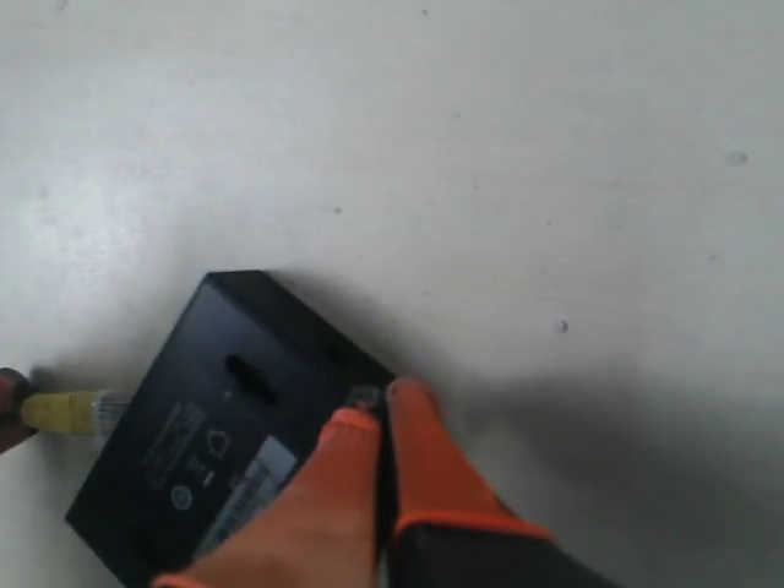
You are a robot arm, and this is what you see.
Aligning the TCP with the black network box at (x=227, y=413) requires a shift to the left.
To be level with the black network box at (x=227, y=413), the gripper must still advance 15 mm.
